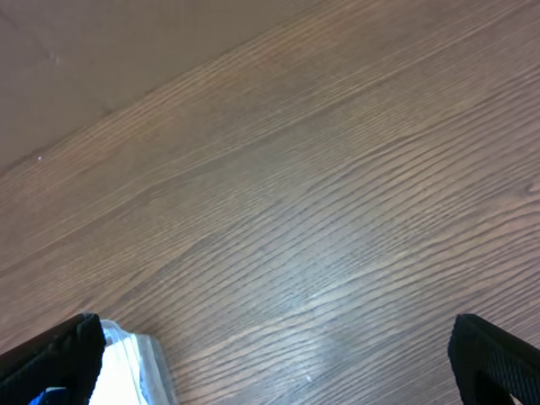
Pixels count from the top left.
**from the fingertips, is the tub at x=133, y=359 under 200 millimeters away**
No.

